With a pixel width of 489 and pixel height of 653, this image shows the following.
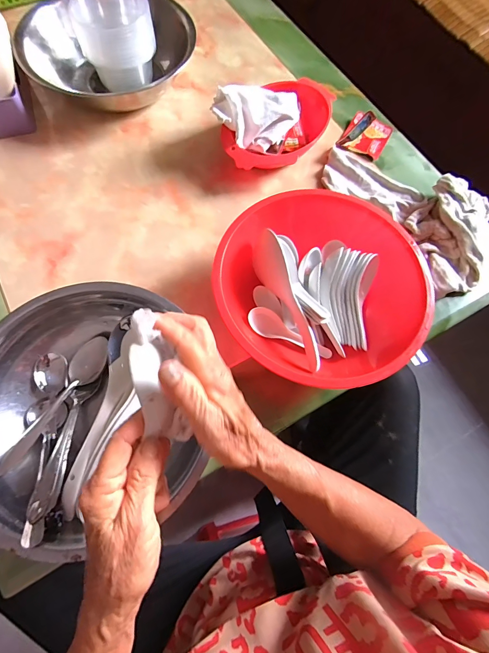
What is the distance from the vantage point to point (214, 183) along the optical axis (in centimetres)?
52.1

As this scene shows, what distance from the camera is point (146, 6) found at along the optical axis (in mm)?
491

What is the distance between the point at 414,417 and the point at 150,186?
0.512 metres

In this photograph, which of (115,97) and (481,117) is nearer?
(115,97)

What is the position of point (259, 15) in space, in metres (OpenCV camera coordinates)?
(0.030, -0.641, 0.682)

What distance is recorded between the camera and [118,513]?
0.217 m

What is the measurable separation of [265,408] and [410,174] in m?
0.444

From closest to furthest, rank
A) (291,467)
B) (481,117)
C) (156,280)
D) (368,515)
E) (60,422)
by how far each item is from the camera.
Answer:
(291,467), (368,515), (60,422), (156,280), (481,117)

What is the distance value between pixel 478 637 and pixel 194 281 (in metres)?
0.415

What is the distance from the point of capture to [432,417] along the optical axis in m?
0.944

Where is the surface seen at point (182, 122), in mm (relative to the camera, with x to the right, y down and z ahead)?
(-106, -348, 560)

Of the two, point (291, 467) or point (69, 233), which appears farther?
point (69, 233)

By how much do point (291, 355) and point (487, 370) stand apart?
3.226ft

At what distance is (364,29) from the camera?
0.986 meters

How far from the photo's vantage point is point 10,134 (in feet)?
1.685

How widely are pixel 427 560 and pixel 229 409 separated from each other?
0.675 ft

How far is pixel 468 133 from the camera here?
3.142 ft

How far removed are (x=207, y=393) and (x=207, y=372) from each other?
0.015m

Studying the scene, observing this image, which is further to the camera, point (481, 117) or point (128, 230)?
point (481, 117)

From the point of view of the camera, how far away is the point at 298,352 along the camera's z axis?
406 millimetres

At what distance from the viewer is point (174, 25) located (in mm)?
545

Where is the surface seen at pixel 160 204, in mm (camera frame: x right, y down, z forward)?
(-128, -184, 495)

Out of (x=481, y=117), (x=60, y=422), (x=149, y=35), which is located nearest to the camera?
(x=60, y=422)
